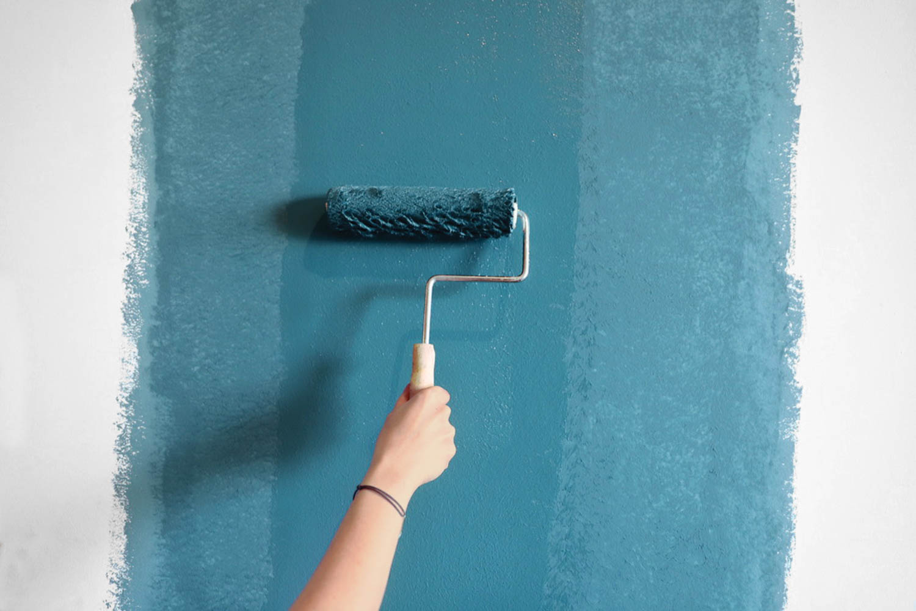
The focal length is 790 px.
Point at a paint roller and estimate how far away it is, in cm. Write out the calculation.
Location: (430, 226)
Endpoints: (331, 190), (525, 278)
Size in pixels = √((525 − 331)² + (278 − 190)²) = 213 px
Real size ≈ 20.5 cm
Depth = focal length × real size ÷ size in pixels = 790 × 20.5 ÷ 213 = 76.0 cm
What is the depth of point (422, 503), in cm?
80.3
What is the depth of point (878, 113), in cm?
79.7
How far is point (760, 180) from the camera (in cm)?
79.7
